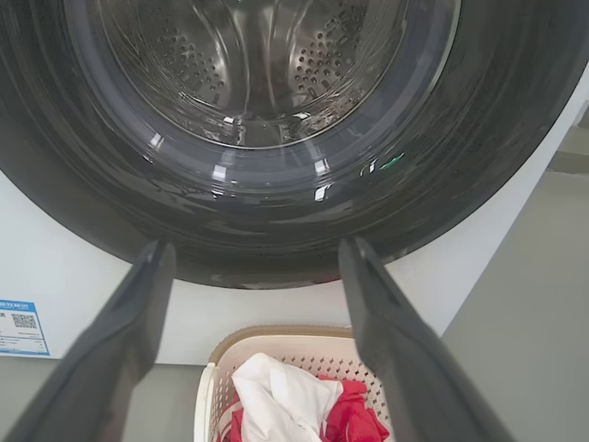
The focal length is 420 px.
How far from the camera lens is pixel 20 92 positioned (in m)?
0.308

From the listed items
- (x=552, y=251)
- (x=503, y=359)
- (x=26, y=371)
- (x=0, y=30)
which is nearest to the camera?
(x=0, y=30)

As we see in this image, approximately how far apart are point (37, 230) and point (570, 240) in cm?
115.0

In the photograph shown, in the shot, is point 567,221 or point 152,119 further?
point 567,221

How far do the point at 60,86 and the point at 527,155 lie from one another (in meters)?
0.406

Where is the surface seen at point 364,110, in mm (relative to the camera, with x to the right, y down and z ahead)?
(65, -103, 392)

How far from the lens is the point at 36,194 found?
1.188 feet

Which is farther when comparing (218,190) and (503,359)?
(503,359)

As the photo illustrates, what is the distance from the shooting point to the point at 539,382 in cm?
72.6

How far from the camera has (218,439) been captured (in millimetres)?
454

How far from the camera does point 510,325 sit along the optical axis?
81.7 cm

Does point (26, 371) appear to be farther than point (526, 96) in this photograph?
Yes

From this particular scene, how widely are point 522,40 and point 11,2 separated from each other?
15.40 inches

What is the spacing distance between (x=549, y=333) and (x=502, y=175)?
1.851 ft

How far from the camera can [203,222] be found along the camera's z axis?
40.8cm

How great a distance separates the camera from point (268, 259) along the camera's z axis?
0.437 meters

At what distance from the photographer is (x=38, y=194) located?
0.361 meters

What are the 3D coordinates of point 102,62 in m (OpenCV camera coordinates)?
(-0.168, -0.138, 0.341)

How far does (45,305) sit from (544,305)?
0.883 metres

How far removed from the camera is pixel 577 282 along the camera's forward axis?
0.959 metres

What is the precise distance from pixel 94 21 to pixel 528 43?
1.143 feet

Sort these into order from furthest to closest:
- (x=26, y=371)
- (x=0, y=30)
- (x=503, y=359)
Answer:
(x=503, y=359), (x=26, y=371), (x=0, y=30)

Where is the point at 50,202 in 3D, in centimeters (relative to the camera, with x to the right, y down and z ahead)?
(-22.7, -1.6, 36.8)
